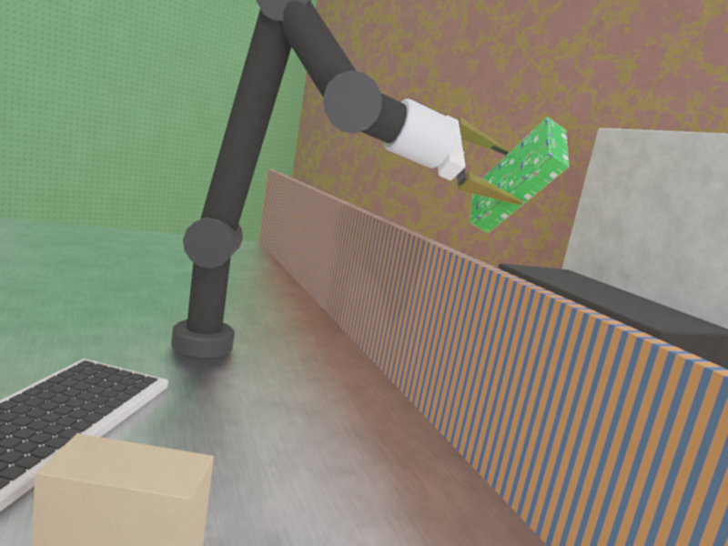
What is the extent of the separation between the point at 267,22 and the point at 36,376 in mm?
576

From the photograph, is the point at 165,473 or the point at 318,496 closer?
the point at 165,473

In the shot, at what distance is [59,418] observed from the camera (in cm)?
60.4

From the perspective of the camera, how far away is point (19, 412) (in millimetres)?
599

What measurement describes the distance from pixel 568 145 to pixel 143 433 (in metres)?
2.497

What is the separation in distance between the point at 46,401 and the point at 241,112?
459 mm

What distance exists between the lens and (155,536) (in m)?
0.412

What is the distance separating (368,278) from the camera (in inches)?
39.78

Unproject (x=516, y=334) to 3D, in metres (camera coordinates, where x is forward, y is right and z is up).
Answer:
(0.626, 0.177, -0.071)

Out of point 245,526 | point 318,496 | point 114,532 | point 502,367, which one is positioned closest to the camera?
point 114,532

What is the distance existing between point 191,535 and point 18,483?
19.3 centimetres

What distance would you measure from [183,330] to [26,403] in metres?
0.269

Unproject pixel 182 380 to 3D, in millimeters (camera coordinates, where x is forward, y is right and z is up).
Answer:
(773, -261, -155)

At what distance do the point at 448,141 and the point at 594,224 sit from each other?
4.361 ft

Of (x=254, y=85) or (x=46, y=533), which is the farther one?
(x=254, y=85)

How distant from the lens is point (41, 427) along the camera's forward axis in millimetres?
580

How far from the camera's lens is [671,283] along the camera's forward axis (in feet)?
5.285

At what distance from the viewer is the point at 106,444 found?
450 millimetres

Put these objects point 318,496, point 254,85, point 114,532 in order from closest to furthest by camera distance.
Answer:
point 114,532 → point 318,496 → point 254,85

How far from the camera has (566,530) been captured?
53.9 centimetres

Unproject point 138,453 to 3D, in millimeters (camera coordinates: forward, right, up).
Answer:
(446, -186, -150)

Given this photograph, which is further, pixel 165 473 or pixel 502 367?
pixel 502 367

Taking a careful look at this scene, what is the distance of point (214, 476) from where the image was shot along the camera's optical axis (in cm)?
57.7
